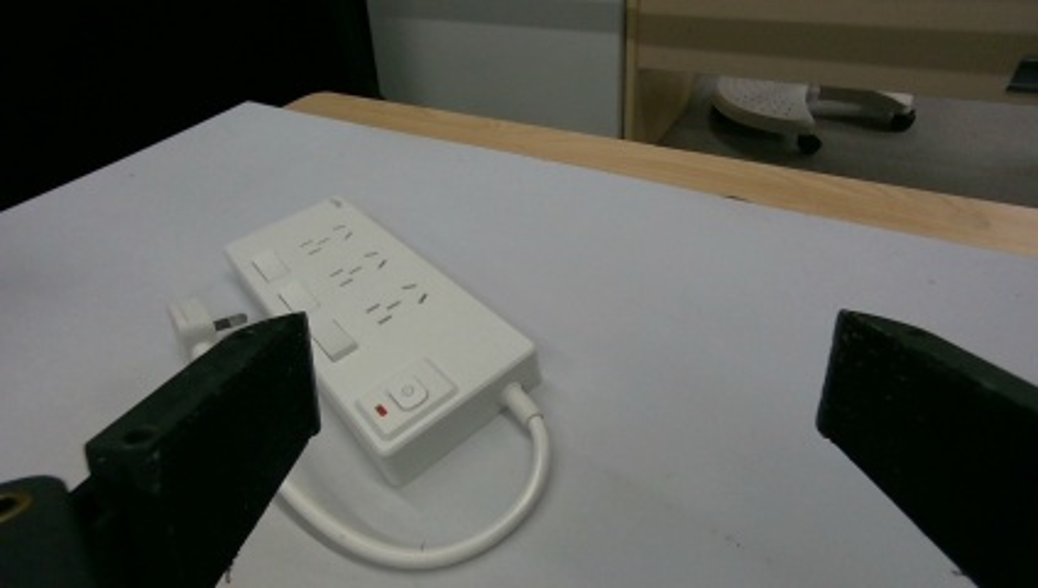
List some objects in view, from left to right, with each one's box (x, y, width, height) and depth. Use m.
1. white power strip: [228, 198, 313, 287]; 0.250 m
2. office chair base: [712, 76, 204, 78]; 1.616 m

